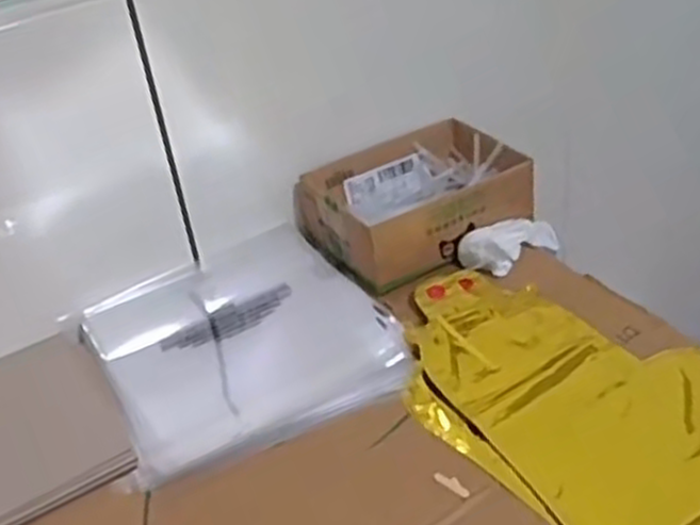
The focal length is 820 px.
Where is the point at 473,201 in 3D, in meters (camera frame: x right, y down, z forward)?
(0.111, -0.056, 0.721)

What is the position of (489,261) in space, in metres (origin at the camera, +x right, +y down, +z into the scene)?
(0.124, -0.002, 0.715)

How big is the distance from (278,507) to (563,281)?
303mm

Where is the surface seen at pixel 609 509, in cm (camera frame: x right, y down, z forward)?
(16.5, 15.4, 51.8)

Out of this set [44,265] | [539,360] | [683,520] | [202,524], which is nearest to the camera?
[683,520]

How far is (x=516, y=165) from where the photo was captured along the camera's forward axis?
0.74 metres

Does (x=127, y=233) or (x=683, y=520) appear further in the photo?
(x=127, y=233)

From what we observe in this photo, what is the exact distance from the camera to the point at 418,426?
1.934 feet

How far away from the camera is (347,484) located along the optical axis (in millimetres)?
567

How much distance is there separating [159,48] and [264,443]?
1.042 ft

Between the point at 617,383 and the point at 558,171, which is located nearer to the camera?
the point at 617,383

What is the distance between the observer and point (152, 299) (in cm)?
75.4

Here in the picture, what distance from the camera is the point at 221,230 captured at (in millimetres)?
767

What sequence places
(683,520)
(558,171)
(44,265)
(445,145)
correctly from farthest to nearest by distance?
(558,171)
(445,145)
(44,265)
(683,520)

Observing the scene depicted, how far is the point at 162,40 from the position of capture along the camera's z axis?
656 millimetres

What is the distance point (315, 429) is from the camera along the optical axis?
23.79 inches

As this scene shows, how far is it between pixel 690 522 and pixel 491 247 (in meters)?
0.28

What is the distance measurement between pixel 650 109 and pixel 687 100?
0.06m

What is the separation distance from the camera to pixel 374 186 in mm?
808

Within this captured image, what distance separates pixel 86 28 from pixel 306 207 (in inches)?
9.66

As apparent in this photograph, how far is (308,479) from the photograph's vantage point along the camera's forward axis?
22.63 inches

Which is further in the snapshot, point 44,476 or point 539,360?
point 44,476

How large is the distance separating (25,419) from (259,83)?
34.7 centimetres
